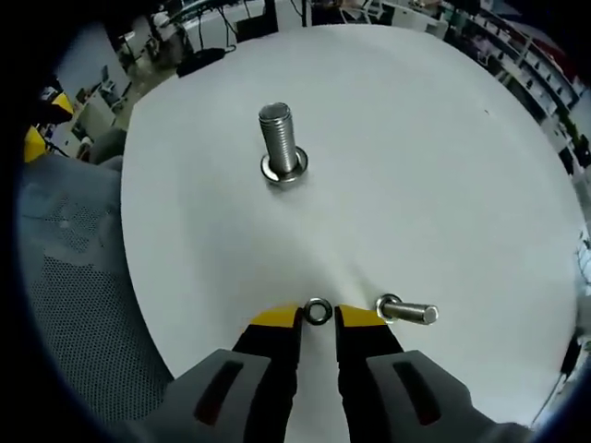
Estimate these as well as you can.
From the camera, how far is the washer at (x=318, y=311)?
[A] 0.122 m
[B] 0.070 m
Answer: A
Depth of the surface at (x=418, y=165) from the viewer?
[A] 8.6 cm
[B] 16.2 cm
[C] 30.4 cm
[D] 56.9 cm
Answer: B
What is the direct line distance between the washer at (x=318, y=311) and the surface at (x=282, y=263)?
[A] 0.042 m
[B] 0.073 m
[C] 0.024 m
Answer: A
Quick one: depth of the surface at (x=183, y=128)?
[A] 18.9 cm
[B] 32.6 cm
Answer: A
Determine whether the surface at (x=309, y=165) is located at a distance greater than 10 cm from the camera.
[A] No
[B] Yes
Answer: B
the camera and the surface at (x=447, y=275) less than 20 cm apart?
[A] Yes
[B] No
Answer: A
